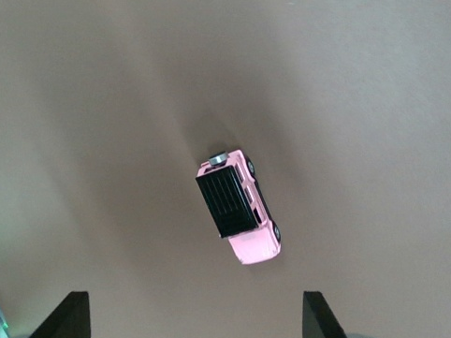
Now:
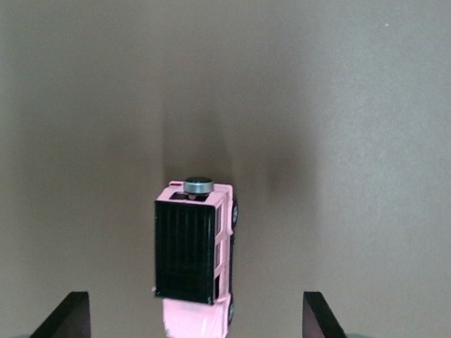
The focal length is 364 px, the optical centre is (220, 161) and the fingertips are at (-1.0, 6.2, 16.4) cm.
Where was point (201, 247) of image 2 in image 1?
[235, 193]
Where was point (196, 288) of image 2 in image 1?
[243, 221]
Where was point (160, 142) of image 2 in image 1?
[184, 143]
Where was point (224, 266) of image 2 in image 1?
[256, 201]
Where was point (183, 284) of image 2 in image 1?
[234, 221]
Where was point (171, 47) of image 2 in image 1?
[163, 79]
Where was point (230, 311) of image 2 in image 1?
[276, 231]
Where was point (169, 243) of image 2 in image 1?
[215, 200]
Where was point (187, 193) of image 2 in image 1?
[213, 165]
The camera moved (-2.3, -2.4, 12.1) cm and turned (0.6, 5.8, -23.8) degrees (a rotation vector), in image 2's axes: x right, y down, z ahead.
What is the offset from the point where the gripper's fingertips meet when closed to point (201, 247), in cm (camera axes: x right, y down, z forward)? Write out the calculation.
Match in image 1: (235, 193)
Lens distortion: small
With the camera's turn undone = (235, 193) rotated by (-0.6, -5.8, 23.8) degrees = (184, 193)
Parallax in y = 193 − 247 = -54 px
Pixels from centre = 193 − 161 = 32 px
Depth = (focal length × move down − pixels from centre × move ahead) ÷ parallax = (364 × (-2.4) − 32 × 12.1) ÷ (-54) = (-873.6 − 387.2) ÷ (-54) = -1260.8 ÷ (-54) = 23.3 cm
Right of the camera = (x − centre x) × depth ÷ focal length = (201 − 220) × 23.3 ÷ 364 = -1.2 cm
Down from the camera = (y − centre y) × depth ÷ focal length = (247 − 161) × 23.3 ÷ 364 = 5.5 cm
From the fingertips = (right, down, depth) − fingertips = (-1.2, 5.5, 23.3) − (-1.0, 6.2, 16.4) = (-0.2, -0.7, 6.9) cm
Would closing now pinch that exact spot? no
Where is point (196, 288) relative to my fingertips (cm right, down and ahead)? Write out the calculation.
Match in image 1: (243, 221)
Lens distortion: small
With the camera's turn undone = (243, 221) rotated by (-0.6, -5.8, 23.8) degrees = (180, 222)
Parallax in y = 222 − 288 = -66 px
Pixels from centre = 222 − 161 = 61 px
Depth = (focal length × move down − pixels from centre × move ahead) ÷ parallax = (364 × (-2.4) − 61 × 12.1) ÷ (-66) = (-873.6 − 738.1) ÷ (-66) = -1611.7 ÷ (-66) = 24.4 cm
Right of the camera = (x − centre x) × depth ÷ focal length = (196 − 220) × 24.4 ÷ 364 = -1.6 cm
Down from the camera = (y − centre y) × depth ÷ focal length = (288 − 161) × 24.4 ÷ 364 = 8.5 cm
From the fingertips = (right, down, depth) − fingertips = (-1.6, 8.5, 24.4) − (-1.0, 6.2, 16.4) = (-0.6, 2.3, 8.0) cm
Would closing now pinch that exact spot? no
